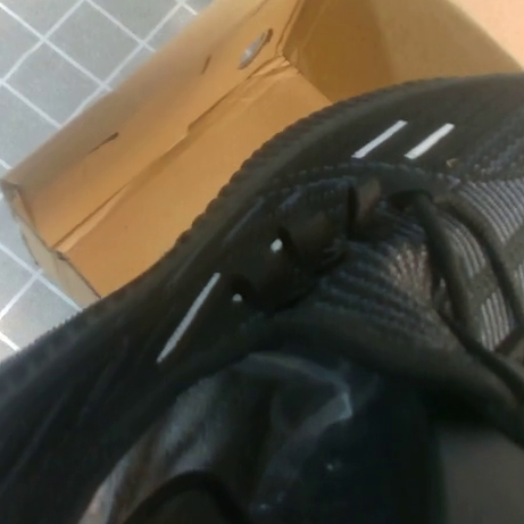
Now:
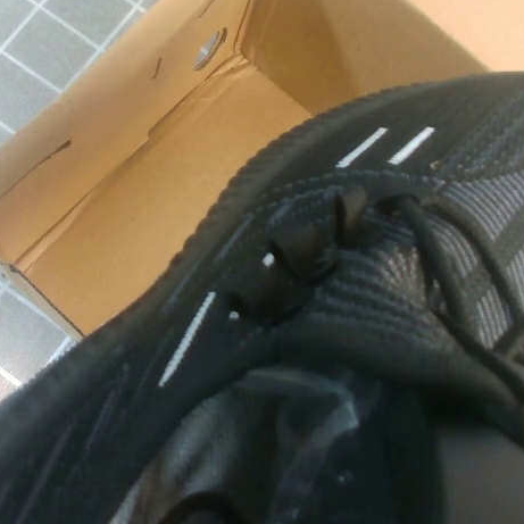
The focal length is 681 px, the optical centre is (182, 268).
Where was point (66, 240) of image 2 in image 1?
[100, 232]
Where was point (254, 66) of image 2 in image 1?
[295, 68]
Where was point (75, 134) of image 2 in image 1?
[122, 127]
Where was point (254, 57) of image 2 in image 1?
[296, 59]
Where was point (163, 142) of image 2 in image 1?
[200, 140]
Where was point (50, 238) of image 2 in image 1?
[84, 229]
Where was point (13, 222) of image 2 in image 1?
[53, 210]
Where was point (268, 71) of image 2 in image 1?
[310, 74]
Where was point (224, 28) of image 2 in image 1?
[270, 30]
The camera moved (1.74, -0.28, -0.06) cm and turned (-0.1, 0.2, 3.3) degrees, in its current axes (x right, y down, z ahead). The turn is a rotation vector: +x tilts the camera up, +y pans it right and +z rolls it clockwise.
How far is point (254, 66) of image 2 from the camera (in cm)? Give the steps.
In image 1: (295, 68)
Lens distortion: small
Corrected for the turn = (295, 68) rotated by (0.1, -0.2, -3.3) degrees = (281, 61)
Parallax in x = 281 - 254 = 27 px
Pixels from centre = 281 - 182 = 99 px
Depth = (focal length * move right - pixels from centre * move ahead) / parallax = (681 * 1.74 - 99 * (-0.06)) / 27 = (1184.94 - (-5.94)) / 27 = 1190.88 / 27 = 44.1 cm
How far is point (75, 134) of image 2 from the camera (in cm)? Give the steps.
In image 1: (122, 127)
Lens distortion: small
Corrected for the turn = (122, 127) rotated by (0.1, -0.2, -3.3) degrees = (112, 129)
Parallax in x = 112 - 75 = 37 px
Pixels from centre = 112 - 182 = -70 px
Depth = (focal length * move right - pixels from centre * move ahead) / parallax = (681 * 1.74 - (-70) * (-0.06)) / 37 = (1184.94 - 4.2) / 37 = 1180.74 / 37 = 31.9 cm
